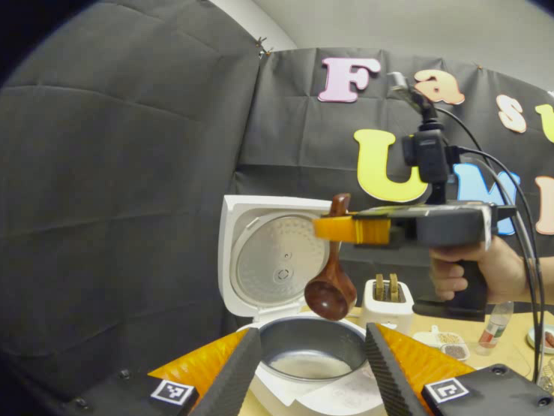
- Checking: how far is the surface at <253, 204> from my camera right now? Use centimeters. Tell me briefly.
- In this image, the depth of the surface at <253, 204> is roughly 35.8 cm.
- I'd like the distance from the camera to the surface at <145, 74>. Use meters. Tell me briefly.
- The surface at <145, 74> lies at roughly 0.634 m from the camera.
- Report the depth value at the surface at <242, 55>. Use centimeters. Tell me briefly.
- The z-distance from the camera to the surface at <242, 55> is 101.1 cm.
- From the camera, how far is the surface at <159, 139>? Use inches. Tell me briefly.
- The distance between the lens and the surface at <159, 139> is 29.7 in.
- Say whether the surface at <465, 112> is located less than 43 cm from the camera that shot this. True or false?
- false
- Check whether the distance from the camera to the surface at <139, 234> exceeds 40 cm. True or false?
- true
